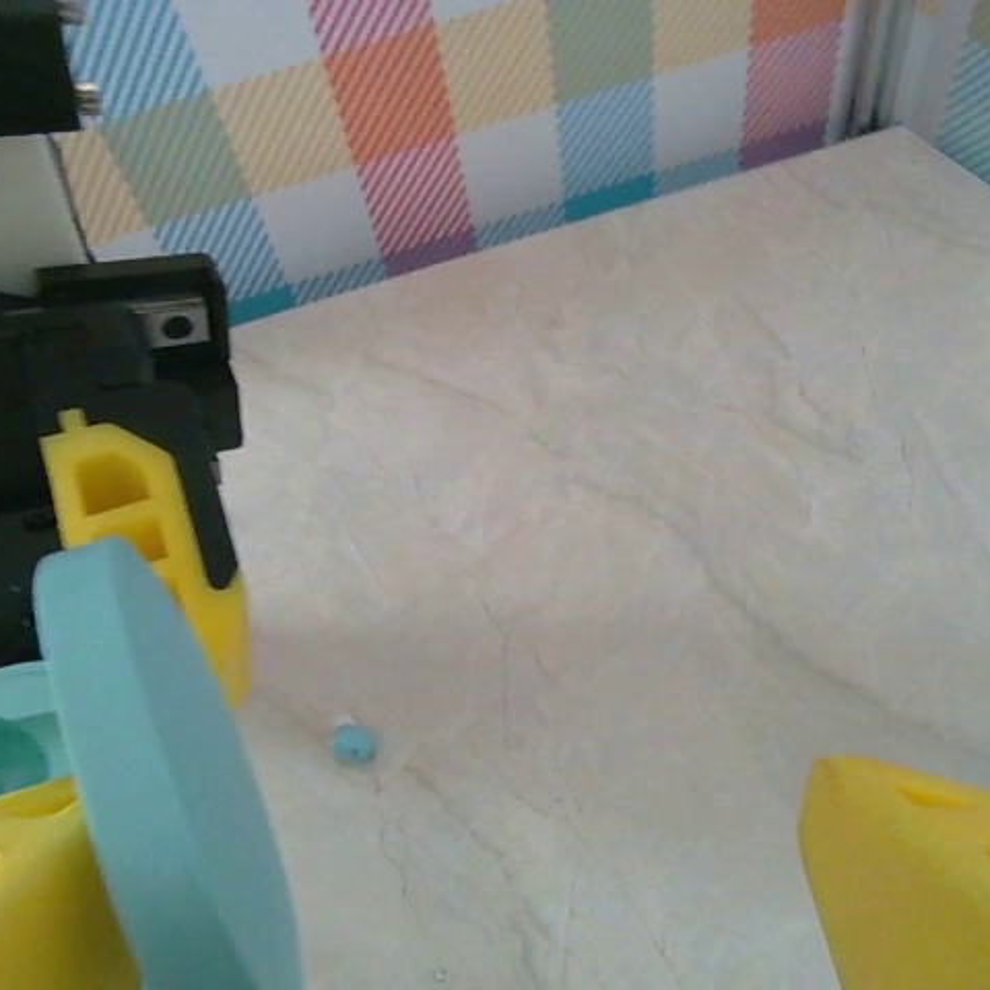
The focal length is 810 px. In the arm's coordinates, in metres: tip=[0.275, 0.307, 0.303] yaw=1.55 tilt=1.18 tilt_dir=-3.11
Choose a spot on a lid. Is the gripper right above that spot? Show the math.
Lid: pixel (161, 784)
Spot straight below the gripper: below the image
Offset right in the image ≈ -0.027 m
Offset up in the image ≈ -0.007 m, ignoring height (the point only appears above the landing spot because of the viewpoint)
Image right, in the arm's axes = (cos(yaw), sin(yaw)) = (cos(1.55), sin(1.55)) = (0.021, 1.000)
Image up, in the arm's axes = (-sin(yaw), cos(yaw)) = (-1.000, 0.021)
Move = offset right × image right + offset up × image up = -0.027 × (0.021, 1.000) + (-0.007) × (-1.000, 0.021) = (0.006, -0.027) m
Target = tip + move = (0.275, 0.307) + (0.006, -0.027) = (0.281, 0.280) m
Distance to move = √(0.006² + (-0.027)²) = 0.028 m
Lined up (within 0.02 m)? 0.028 ≥ 0.02, so no
